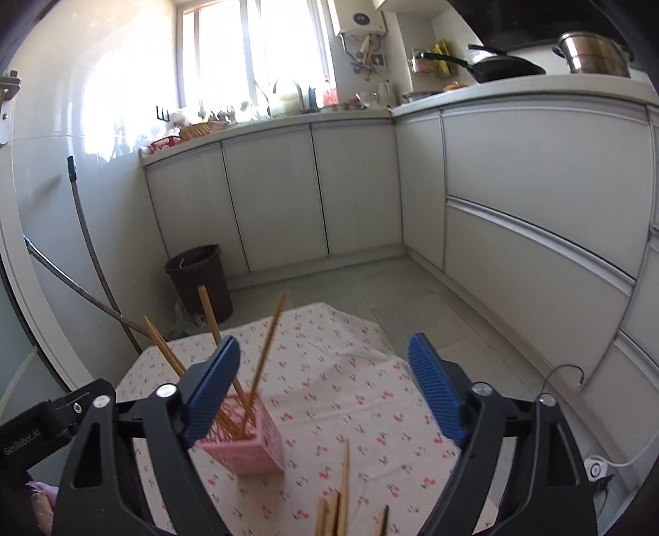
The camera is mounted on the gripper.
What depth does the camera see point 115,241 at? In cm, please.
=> 67.8 cm
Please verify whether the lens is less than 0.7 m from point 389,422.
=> yes
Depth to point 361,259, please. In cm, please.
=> 132.6 cm
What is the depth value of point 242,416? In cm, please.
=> 24.8 cm
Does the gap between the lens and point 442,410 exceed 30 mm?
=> yes
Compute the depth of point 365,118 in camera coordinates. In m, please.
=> 1.013 m
